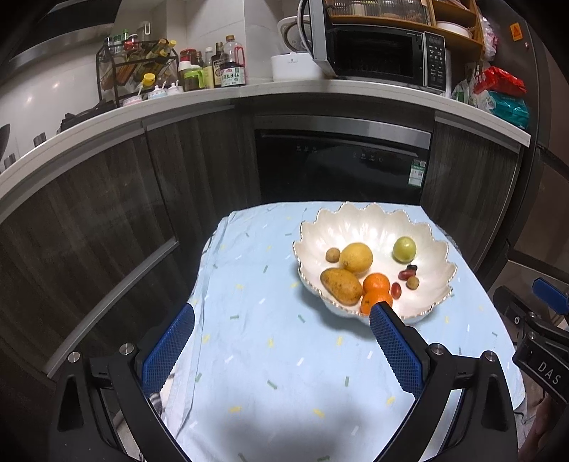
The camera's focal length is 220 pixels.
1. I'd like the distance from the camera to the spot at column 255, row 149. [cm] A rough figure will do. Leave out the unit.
75
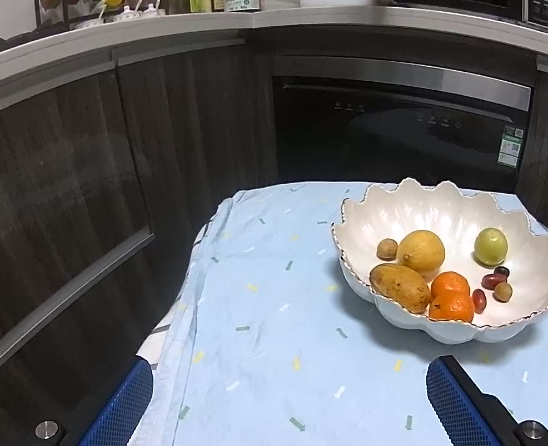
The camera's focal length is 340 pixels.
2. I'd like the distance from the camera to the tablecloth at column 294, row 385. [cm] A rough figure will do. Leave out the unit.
28
